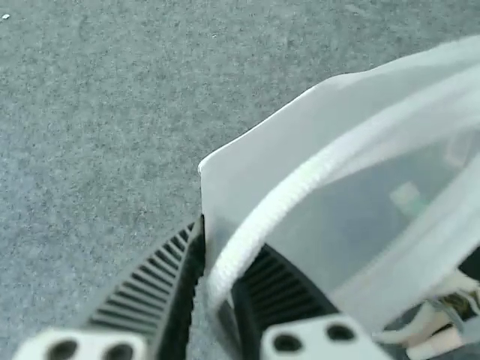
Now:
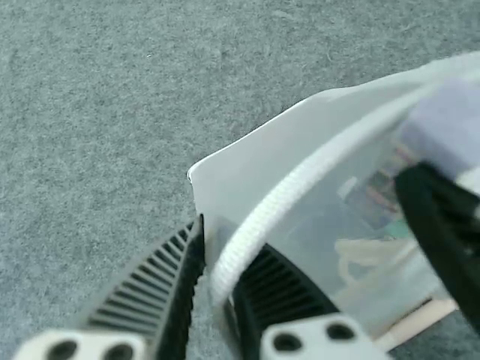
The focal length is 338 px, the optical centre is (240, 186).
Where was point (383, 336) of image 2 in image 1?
[420, 345]
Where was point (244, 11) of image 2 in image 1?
[315, 2]
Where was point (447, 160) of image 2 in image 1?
out of view
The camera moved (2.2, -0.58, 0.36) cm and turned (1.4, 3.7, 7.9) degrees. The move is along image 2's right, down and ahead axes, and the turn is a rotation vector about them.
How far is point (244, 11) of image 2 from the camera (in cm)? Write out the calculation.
Match in image 1: (315, 2)
Lens distortion: small
Corrected for the turn = (315, 2) rotated by (-1.4, -3.7, -7.9) degrees = (267, 7)
Disparity in x = 267 - 244 = 23 px
Pixels from centre = 267 - 240 = 27 px
Depth = (focal length × move right - pixels from centre × move ahead) / disparity = (338 × 2.2 - 27 × 0.36) / 23 = (743.6 - 9.72) / 23 = 733.88 / 23 = 31.9 cm
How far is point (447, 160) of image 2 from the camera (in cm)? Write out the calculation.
Match in image 1: out of view, so can't triangulate
Depth by eye ≈ 10.9 cm
